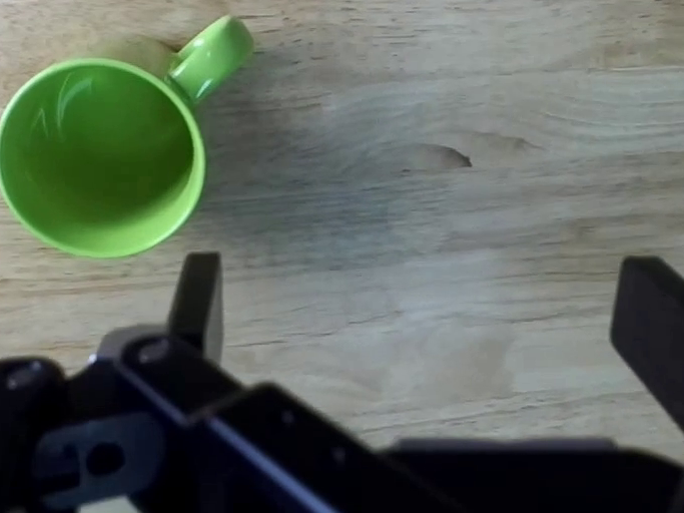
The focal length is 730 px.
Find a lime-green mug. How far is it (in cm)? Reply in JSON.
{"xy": [101, 148], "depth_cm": 39.3}
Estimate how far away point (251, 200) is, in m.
0.413
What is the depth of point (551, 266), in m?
0.441
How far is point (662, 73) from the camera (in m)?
0.407
